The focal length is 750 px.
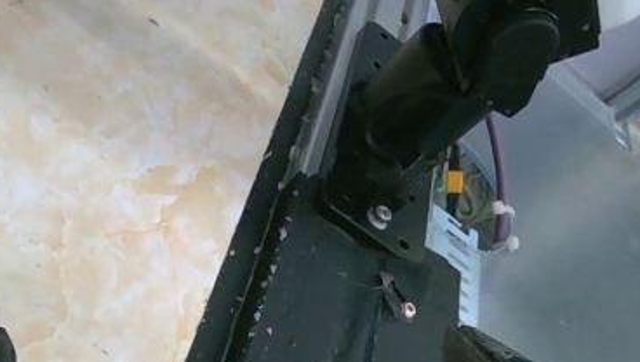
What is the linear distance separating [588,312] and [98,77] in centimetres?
35.4

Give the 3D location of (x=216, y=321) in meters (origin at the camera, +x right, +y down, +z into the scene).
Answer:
(-0.045, 0.060, 0.314)

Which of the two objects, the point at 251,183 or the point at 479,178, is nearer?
the point at 251,183

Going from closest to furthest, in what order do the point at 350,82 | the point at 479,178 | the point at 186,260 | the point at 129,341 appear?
the point at 129,341
the point at 186,260
the point at 350,82
the point at 479,178

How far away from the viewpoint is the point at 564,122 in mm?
682

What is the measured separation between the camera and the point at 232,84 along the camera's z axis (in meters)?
0.413

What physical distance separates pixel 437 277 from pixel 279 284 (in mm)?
114

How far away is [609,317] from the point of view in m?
0.531

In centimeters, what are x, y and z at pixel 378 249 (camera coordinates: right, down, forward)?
(2.9, 3.7, 40.2)

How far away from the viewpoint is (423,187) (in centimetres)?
45.8

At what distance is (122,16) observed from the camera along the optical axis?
1.267 feet

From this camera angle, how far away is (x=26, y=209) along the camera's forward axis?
28.0cm

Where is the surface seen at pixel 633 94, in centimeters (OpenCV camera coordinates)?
(29.5, -8.0, 76.6)

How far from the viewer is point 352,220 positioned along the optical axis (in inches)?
15.55

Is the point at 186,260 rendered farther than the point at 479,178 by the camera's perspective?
No

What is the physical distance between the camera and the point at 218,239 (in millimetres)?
339

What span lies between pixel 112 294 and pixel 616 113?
24.41 inches

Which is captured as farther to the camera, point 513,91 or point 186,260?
point 513,91

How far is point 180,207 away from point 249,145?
0.071 metres

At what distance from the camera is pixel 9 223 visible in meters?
0.271

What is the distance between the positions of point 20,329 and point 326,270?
6.40 inches

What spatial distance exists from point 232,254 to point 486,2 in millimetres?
168

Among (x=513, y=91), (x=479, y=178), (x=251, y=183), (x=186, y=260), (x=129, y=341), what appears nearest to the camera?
(x=129, y=341)
